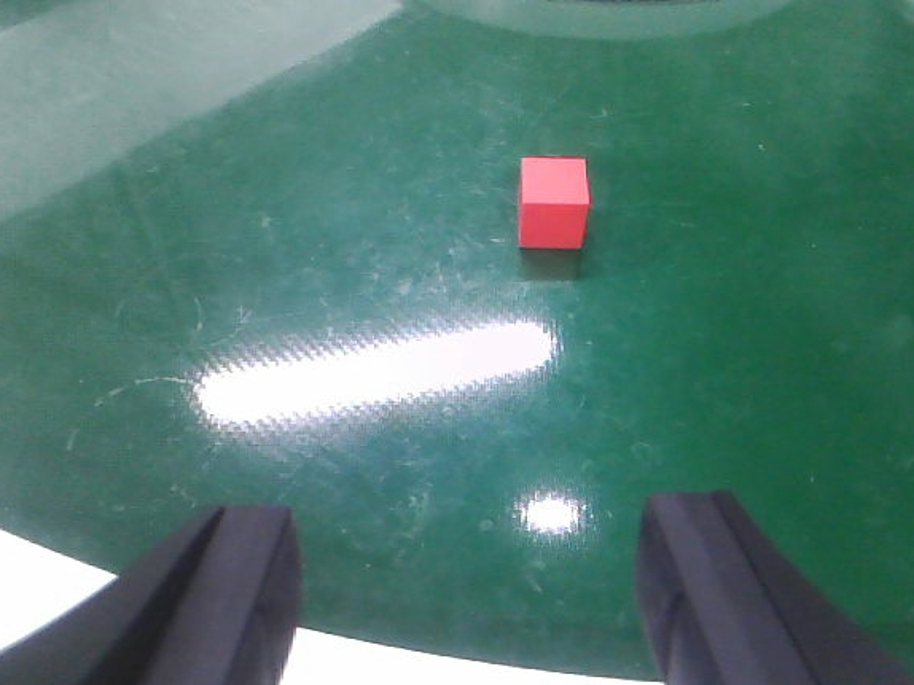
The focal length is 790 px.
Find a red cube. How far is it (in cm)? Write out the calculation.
Location: (553, 182)
Endpoints: (554, 156), (554, 247)
Apparent size = 247 - 156 = 91 px
True size ≈ 4.8 cm
Distance from the camera = focal length × true size / apparent size = 790 × 4.8 / 91 = 41.7 cm
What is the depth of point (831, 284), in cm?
41.7
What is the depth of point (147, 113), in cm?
50.2
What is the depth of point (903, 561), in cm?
33.2
